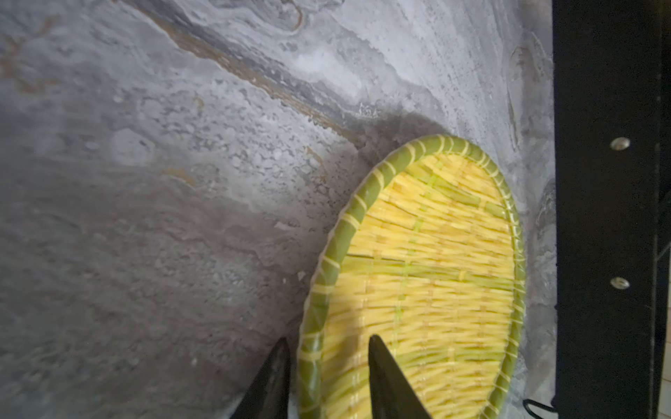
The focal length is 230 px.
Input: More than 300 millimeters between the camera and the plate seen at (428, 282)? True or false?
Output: false
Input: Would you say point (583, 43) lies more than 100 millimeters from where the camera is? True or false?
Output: true
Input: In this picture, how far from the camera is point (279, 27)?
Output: about 92 millimeters
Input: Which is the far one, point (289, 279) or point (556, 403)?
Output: point (556, 403)
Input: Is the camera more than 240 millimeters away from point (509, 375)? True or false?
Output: false
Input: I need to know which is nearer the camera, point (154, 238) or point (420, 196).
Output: point (154, 238)
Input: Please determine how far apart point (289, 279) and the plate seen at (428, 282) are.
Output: about 81 millimeters
